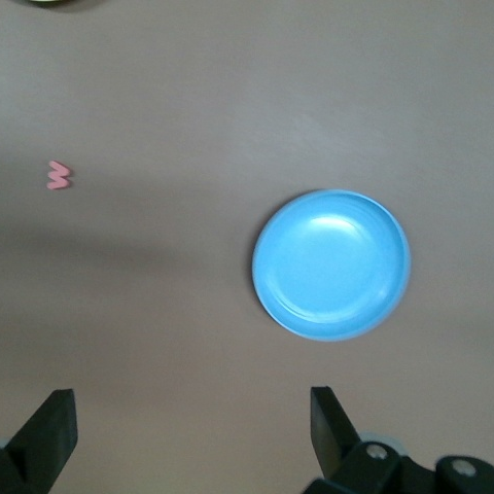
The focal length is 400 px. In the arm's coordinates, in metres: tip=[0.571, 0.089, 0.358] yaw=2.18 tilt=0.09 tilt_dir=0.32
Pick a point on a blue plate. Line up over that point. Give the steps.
Blue plate: pixel (331, 259)
Where the gripper would land: (216, 236)
Error right in the image ~ 0.151 m
Error up in the image ~ -0.032 m
Image right, in the arm's axes = (cos(yaw), sin(yaw)) = (cos(2.18), sin(2.18)) = (-0.572, 0.820)
Image up, in the arm's axes = (-sin(yaw), cos(yaw)) = (-0.820, -0.572)
Move = error right * image right + error up * image up = 0.151 * (-0.572, 0.820) + (-0.032) * (-0.820, -0.572) = (-0.060, 0.142) m
Target = tip + move = (0.571, 0.089) + (-0.060, 0.142) = (0.511, 0.231) m
Distance to move = sqrt((-0.060)**2 + 0.142**2) = 0.154 m
Lined up before moving (within 0.02 m)? 0.154 >= 0.02, so no
